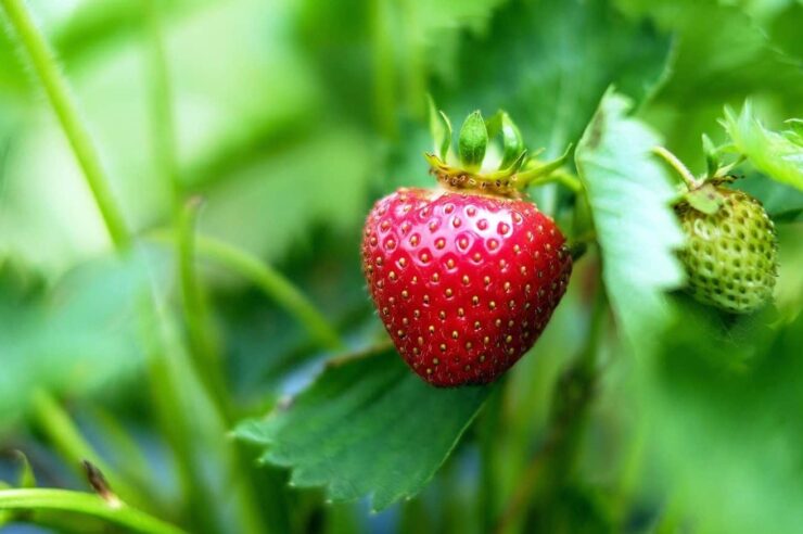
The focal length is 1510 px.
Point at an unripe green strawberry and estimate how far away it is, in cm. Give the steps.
Position in the image: (729, 252)
Edge pixels: (716, 186), (742, 313)
Size in pixels = sqrt((742 - 716)^2 + (313 - 186)^2) = 130 px
Real size ≈ 1.8 cm
Distance = focal length * real size / size in pixels = 1510 * 1.8 / 130 = 20.9 cm
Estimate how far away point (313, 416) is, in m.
0.254
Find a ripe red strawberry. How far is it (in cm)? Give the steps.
Position in the image: (462, 280)
Edge pixels: (365, 228), (545, 323)
Size in pixels = sqrt((545 - 365)^2 + (323 - 228)^2) = 204 px
Real size ≈ 3.0 cm
Distance = focal length * real size / size in pixels = 1510 * 3.0 / 204 = 22.2 cm
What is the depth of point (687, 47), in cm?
28.0
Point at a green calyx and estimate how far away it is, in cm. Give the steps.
Position in the image: (484, 159)
Edge pixels: (434, 141), (552, 172)
Size in pixels = sqrt((552 - 434)^2 + (172 - 141)^2) = 122 px
Real size ≈ 1.9 cm
Distance = focal length * real size / size in pixels = 1510 * 1.9 / 122 = 23.5 cm
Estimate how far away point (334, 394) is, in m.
0.257
